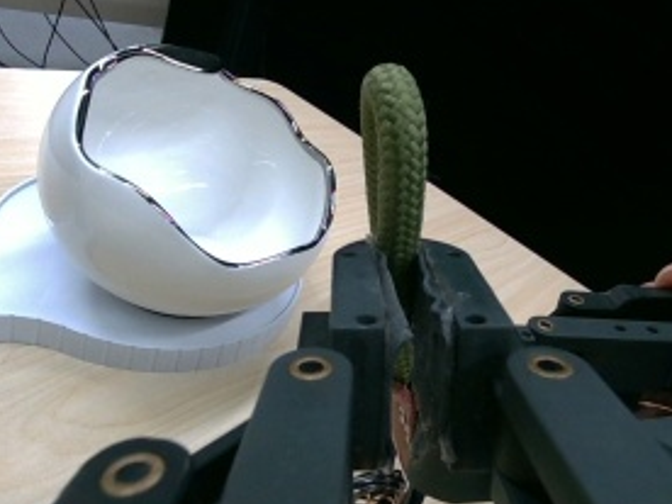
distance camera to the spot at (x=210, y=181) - 0.301 metres
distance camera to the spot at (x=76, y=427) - 0.213 metres
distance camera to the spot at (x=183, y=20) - 1.334 metres
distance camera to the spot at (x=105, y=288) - 0.234 metres
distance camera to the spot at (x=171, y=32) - 1.347 metres
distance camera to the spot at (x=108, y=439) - 0.213 metres
